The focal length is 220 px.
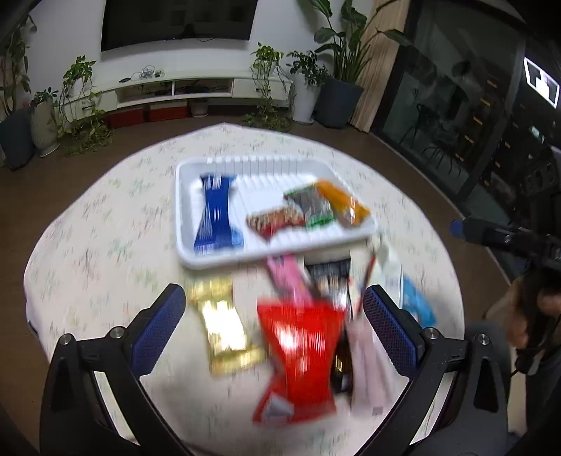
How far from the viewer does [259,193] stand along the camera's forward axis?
36.8 cm

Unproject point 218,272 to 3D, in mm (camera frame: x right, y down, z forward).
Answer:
(-66, 55, 250)

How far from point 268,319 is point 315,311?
0.04 m

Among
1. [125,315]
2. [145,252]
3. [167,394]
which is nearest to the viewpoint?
[167,394]

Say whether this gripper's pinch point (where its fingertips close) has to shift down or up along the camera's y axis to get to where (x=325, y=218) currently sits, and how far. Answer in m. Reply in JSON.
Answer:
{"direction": "up", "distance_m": 0.047}

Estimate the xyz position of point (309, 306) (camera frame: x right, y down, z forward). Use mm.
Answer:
(31, 71, 178)

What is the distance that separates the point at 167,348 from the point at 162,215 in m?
0.19

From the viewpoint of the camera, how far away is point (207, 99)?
1.65m

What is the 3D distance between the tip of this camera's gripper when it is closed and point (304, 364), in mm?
81

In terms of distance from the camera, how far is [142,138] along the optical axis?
1.35 metres

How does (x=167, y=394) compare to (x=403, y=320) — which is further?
(x=167, y=394)

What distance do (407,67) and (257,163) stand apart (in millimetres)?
2847

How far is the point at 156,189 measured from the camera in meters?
0.33

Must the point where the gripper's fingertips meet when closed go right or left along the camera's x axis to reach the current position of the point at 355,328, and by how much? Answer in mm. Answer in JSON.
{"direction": "right", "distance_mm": 74}

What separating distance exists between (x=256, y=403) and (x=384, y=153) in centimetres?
254.8

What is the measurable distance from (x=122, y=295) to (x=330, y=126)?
8.024ft

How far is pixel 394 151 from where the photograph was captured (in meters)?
2.29

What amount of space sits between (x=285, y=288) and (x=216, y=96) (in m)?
1.86

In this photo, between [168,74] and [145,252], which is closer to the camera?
[145,252]

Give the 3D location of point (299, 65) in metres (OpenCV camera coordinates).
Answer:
(0.245, -1.549, 1.674)

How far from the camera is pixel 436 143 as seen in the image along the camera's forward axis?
2064 millimetres

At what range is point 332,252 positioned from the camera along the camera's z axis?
308mm

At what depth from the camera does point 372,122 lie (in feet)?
7.88

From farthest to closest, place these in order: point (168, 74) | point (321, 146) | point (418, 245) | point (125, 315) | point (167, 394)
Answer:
point (168, 74) > point (321, 146) > point (418, 245) > point (125, 315) > point (167, 394)

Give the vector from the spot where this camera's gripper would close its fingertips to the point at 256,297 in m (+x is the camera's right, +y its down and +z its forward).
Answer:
(-0.020, 0.047, 0.107)

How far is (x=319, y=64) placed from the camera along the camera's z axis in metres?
1.80

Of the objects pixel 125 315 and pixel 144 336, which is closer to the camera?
pixel 144 336
